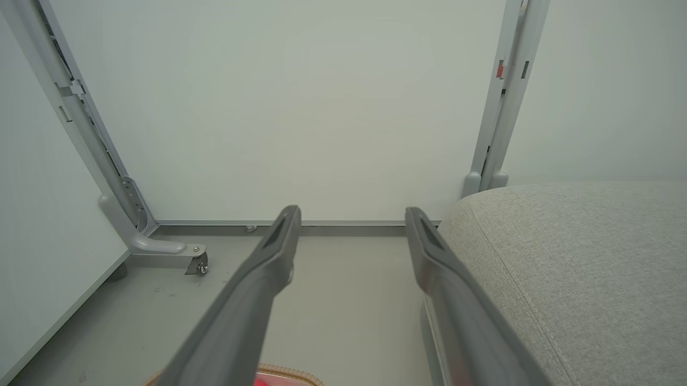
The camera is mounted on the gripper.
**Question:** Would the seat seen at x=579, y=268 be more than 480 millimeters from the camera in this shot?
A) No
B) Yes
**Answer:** A) No

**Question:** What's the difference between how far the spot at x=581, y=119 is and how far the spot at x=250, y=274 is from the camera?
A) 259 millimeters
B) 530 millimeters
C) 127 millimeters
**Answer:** B) 530 millimeters

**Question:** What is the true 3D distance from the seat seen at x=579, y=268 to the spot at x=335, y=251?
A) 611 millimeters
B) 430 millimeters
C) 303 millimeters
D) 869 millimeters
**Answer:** A) 611 millimeters

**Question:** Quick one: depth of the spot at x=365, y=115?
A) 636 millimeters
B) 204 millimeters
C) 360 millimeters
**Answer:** A) 636 millimeters

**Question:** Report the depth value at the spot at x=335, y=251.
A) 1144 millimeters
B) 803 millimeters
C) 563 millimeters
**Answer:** B) 803 millimeters

